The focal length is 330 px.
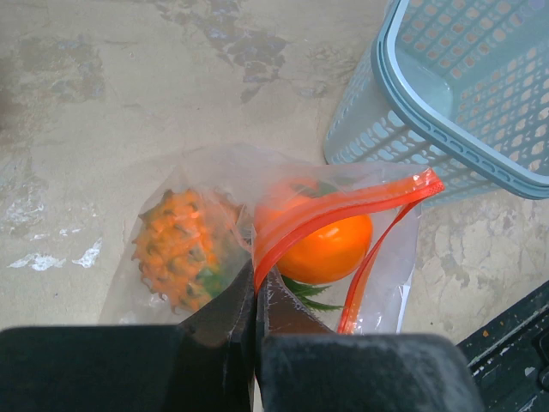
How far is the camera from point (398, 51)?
1.569ft

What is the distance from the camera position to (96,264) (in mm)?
305

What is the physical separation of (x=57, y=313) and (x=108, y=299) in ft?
0.134

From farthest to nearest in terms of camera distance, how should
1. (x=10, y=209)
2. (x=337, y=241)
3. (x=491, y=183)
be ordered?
(x=10, y=209)
(x=491, y=183)
(x=337, y=241)

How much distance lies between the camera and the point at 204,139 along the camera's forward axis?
368mm

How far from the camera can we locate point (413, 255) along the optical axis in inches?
15.89

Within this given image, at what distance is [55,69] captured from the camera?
341mm

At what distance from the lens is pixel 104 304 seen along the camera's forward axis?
11.75 inches

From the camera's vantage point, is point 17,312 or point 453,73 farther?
point 453,73

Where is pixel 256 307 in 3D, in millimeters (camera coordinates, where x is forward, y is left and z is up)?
(93, 6, -28)

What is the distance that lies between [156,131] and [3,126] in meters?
0.137

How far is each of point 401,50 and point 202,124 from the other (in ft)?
1.023

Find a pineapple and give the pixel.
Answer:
(182, 249)

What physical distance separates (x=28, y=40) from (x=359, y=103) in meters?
0.343

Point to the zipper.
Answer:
(343, 207)

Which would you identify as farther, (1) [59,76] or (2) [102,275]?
(1) [59,76]

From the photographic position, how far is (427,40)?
45.5 centimetres

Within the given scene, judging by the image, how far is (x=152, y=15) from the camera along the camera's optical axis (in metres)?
0.391

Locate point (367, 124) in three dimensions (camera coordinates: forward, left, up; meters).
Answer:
(0.290, -0.077, 0.074)
